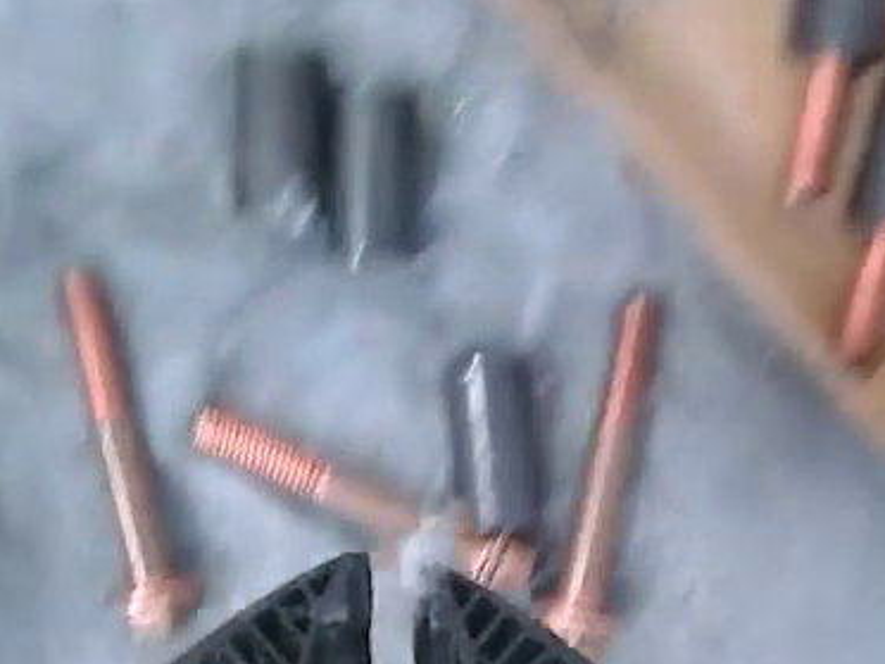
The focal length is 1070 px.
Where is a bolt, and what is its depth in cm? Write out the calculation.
Pixel: (160, 598)
Opposite edges: (99, 284), (168, 631)
Span in the image = sqrt((168 - 99)^2 + (631 - 284)^2) = 354 px
Real span: about 7.8 cm
Distance from the camera = focal length * real span / span in the image = 1070 * 7.8 / 354 = 23.6 cm
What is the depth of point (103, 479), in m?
0.235
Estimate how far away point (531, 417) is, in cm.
23.3
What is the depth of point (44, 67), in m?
0.230
